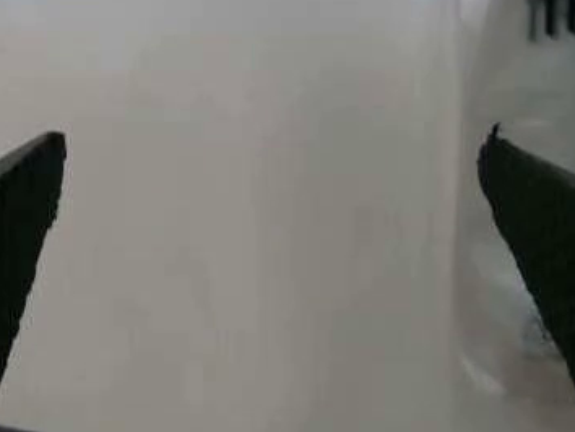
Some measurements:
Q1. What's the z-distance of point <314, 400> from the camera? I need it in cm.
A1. around 59.3 centimetres

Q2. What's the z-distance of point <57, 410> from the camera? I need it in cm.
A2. around 65.7 centimetres

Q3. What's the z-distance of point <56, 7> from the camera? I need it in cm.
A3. around 51.2 centimetres

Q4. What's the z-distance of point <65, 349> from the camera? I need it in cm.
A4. around 62.9 centimetres

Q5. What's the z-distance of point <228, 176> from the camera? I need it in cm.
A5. around 53.6 centimetres

